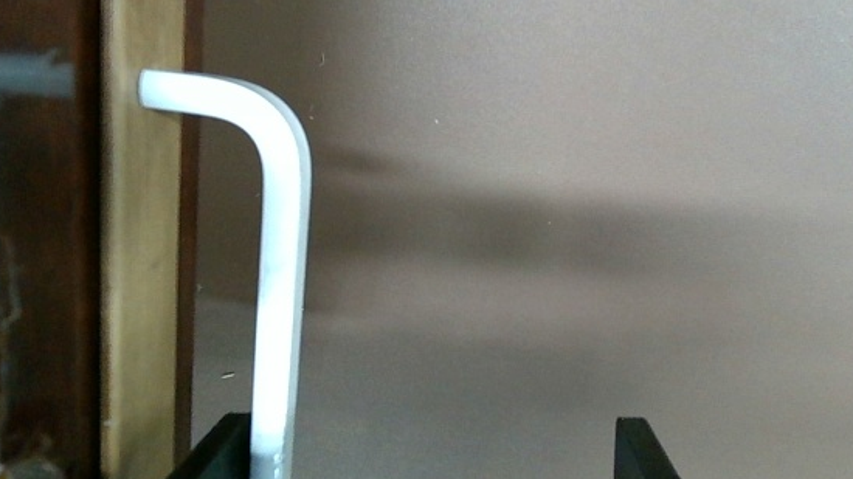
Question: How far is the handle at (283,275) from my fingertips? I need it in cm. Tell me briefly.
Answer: The distance separating the handle at (283,275) from the fingertips is 7.1 centimetres.

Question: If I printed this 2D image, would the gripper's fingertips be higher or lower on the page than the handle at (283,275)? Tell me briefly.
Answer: The gripper's fingertips are lower in the 2D image.

